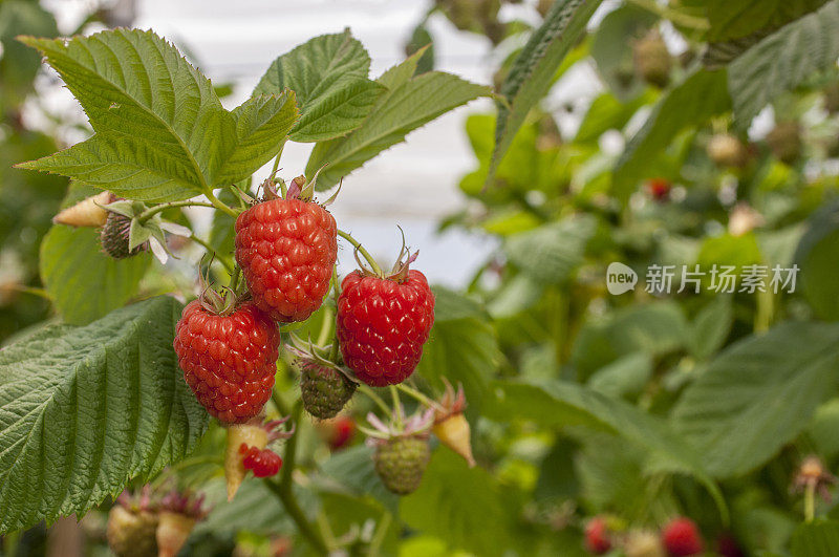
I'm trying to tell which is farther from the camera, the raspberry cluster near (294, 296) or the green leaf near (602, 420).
green leaf

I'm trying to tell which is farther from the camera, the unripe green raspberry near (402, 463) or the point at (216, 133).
unripe green raspberry near (402, 463)

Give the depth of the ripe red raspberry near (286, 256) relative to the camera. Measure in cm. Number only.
19.1

